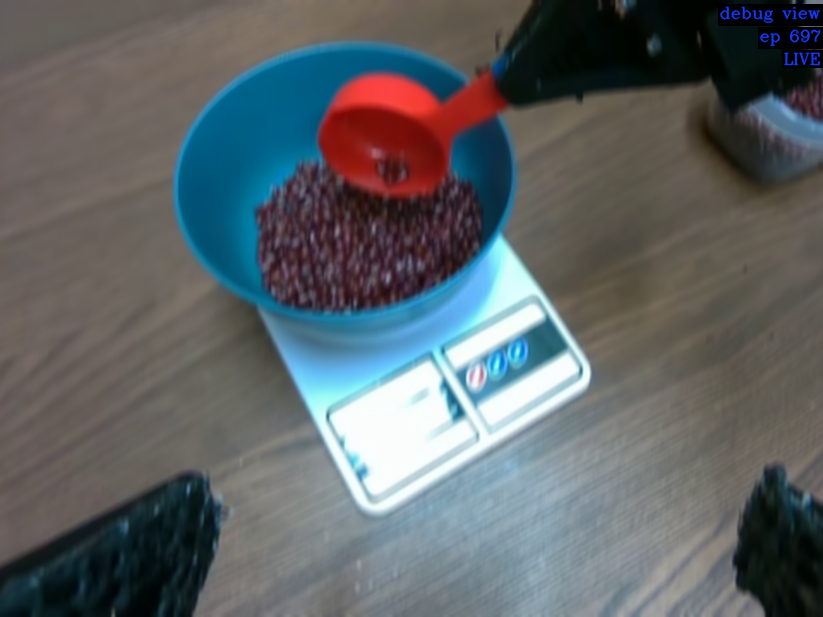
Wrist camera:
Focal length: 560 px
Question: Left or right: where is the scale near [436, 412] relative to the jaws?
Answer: left

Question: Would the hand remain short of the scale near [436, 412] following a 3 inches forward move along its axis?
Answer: yes

